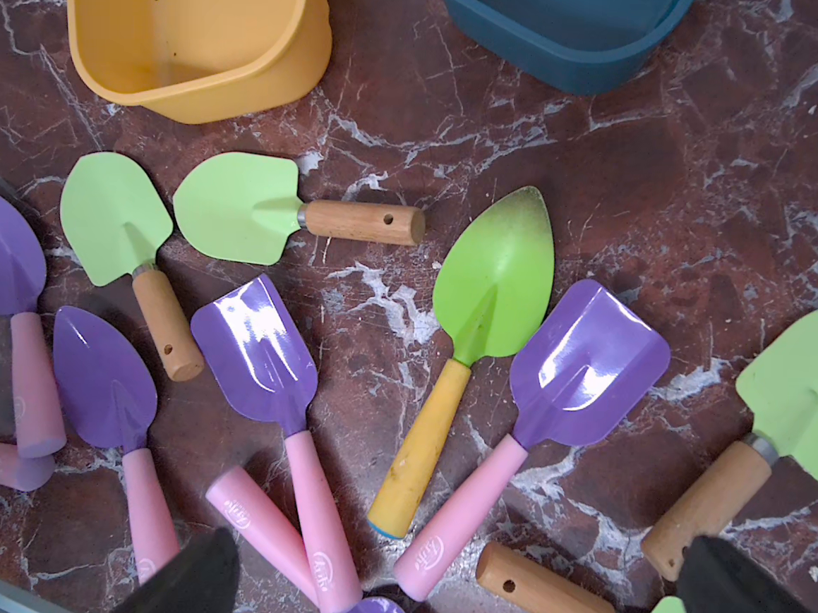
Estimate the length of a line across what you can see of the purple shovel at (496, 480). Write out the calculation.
Physical size ≈ 19.9 cm
Edges: (407, 594), (631, 311)
Size in the image = √((631 − 407)² + (594 − 311)²) = 361 px
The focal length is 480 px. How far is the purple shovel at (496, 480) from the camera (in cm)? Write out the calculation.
Distance from the camera = focal length × physical size ÷ size in the image = 480 × 19.9 ÷ 361 = 26.5 cm
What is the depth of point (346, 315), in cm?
32.8
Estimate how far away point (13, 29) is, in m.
0.398
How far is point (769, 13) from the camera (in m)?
0.298
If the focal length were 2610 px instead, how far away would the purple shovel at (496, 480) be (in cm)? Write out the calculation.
Distance from the camera = focal length × physical size ÷ size in the image = 2610 × 19.9 ÷ 361 = 143.9 cm
